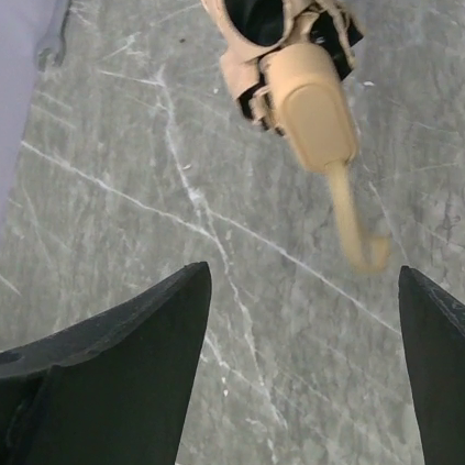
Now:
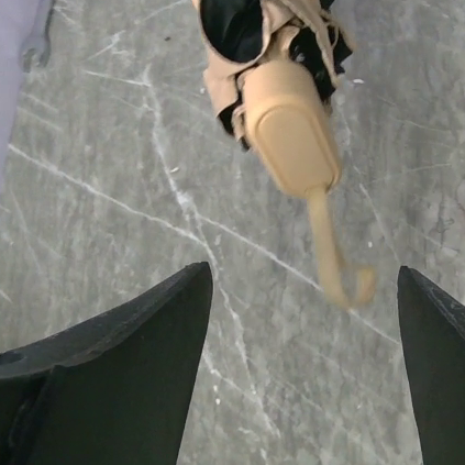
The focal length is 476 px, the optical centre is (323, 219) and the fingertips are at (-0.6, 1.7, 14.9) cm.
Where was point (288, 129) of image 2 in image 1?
[311, 106]
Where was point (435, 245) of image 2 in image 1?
[442, 241]
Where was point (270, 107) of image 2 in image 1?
[296, 85]
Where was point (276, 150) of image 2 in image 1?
[300, 125]
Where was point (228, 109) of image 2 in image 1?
[248, 91]
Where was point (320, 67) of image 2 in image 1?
[338, 49]
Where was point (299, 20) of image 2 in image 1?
[317, 5]
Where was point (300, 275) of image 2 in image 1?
[309, 269]
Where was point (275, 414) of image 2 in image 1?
[282, 406]
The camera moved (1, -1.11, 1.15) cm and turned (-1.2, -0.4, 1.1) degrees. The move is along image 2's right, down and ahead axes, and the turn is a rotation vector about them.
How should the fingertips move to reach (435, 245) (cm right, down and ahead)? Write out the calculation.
Same point in image 1: (442, 241)
Lens distortion: small
Without the rotation = (442, 241) rotated by (1.2, 0.4, -1.1) degrees = (446, 229)
Parallax in y = 229 - 245 = -16 px
Pixels from centre = 229 - 219 = 10 px
Depth = (focal length * move down - pixels from centre * move ahead) / parallax = (476 * (-1.11) - 10 * 1.15) / (-16) = (-528.36 - 11.5) / (-16) = -539.86 / (-16) = 33.7 cm
Right of the camera = (x - centre x) * depth / focal length = (435 - 323) * 33.7 / 476 = 7.9 cm
Down from the camera = (y - centre y) * depth / focal length = (245 - 219) * 33.7 / 476 = 1.8 cm
From the fingertips = (right, down, depth) - fingertips = (7.9, 1.8, 33.7) - (-0.6, 1.7, 14.9) = (8.5, 0.1, 18.8) cm
Between the fingers? no
